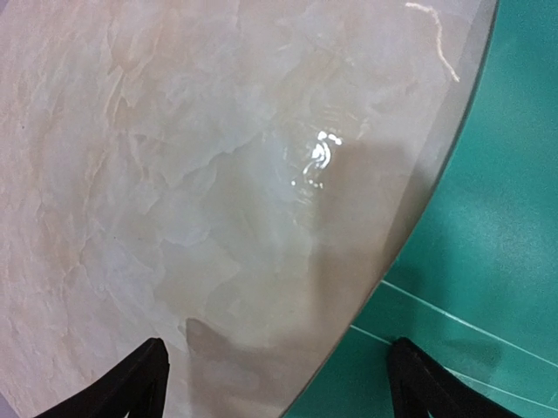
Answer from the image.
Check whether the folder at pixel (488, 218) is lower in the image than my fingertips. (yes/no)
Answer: No
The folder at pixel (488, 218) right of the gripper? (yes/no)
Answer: Yes
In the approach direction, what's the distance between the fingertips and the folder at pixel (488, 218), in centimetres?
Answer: 1.3
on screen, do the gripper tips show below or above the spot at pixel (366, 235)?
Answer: Below
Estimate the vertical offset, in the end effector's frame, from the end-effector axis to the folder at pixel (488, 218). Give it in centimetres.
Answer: 4.7 up
